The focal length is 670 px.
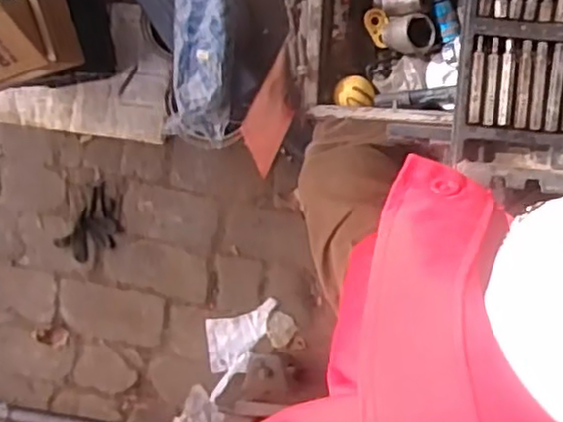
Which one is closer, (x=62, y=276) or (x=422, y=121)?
(x=422, y=121)

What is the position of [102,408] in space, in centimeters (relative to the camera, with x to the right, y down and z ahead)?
(-36.4, 41.4, 159.9)

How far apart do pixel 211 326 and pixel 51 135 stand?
0.512 m

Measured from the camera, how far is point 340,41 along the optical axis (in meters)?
0.638

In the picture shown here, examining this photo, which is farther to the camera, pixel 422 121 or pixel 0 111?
pixel 0 111

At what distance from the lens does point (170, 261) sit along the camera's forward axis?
4.794 feet

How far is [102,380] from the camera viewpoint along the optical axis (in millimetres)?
1535

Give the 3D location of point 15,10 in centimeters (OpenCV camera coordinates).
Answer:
(-41.3, -32.5, 114.8)

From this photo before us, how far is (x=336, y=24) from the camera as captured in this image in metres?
0.635

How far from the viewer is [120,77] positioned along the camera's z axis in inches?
56.74

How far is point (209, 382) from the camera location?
4.764 ft

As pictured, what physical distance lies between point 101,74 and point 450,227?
4.216ft

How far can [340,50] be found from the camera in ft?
2.101

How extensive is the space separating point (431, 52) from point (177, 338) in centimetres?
102.9

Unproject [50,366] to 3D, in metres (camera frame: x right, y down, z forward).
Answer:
(-0.454, 0.310, 1.542)

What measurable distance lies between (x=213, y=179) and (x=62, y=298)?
40.9cm

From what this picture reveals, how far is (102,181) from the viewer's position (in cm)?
148.0

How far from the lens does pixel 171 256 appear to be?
145.9cm

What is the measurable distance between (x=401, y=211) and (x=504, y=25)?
0.303 metres

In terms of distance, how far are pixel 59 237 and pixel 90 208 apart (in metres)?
0.089
